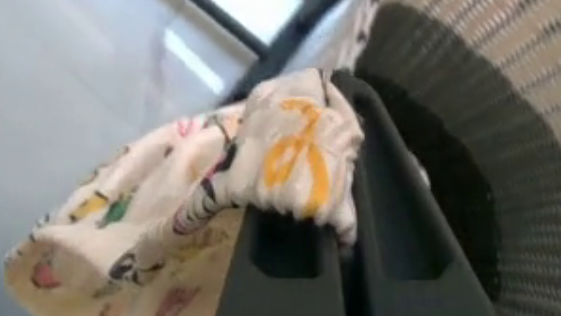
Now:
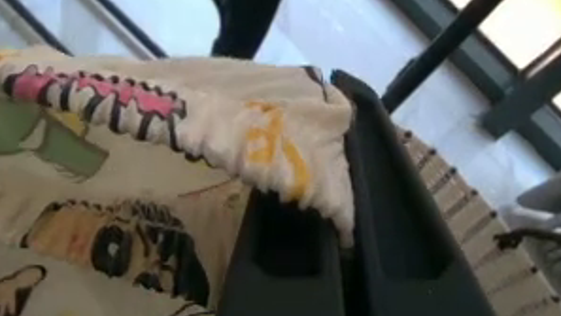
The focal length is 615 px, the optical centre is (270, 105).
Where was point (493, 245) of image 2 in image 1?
out of view
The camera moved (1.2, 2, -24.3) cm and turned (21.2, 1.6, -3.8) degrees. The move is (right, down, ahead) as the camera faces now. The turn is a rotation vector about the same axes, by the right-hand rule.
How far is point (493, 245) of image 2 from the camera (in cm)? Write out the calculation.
Match in image 1: out of view, so can't triangulate
Depth by eye ≈ 77.7 cm
